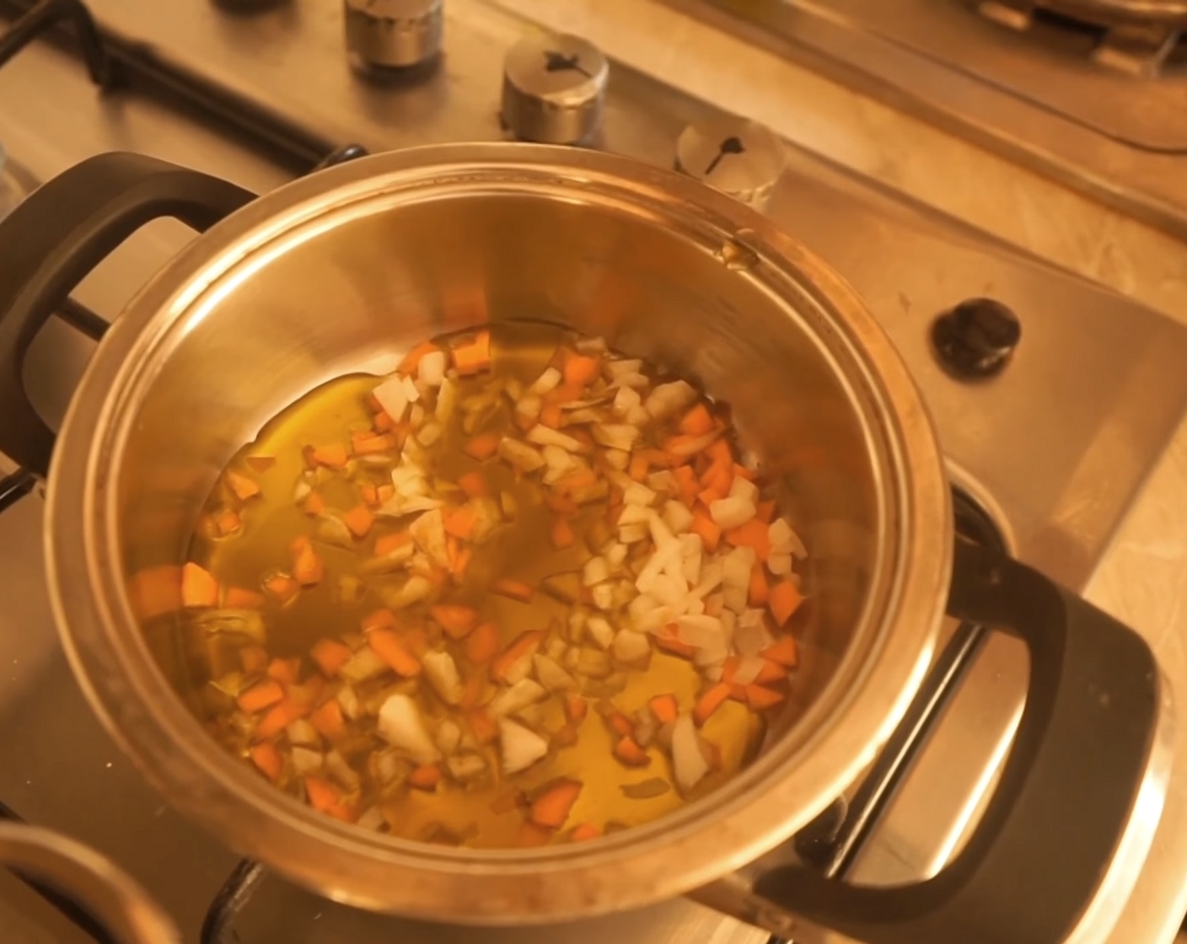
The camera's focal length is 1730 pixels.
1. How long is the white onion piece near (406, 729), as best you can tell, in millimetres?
21 millimeters
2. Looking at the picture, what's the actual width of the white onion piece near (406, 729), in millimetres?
11 millimeters
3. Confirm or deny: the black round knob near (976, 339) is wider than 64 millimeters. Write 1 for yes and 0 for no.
0
